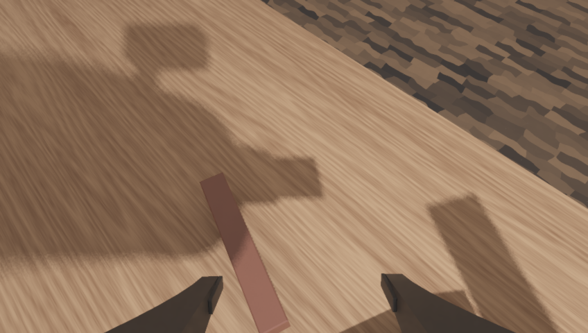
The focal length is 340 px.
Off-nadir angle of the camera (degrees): 31
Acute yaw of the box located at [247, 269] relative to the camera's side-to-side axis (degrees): 64
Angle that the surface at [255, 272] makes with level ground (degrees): 0
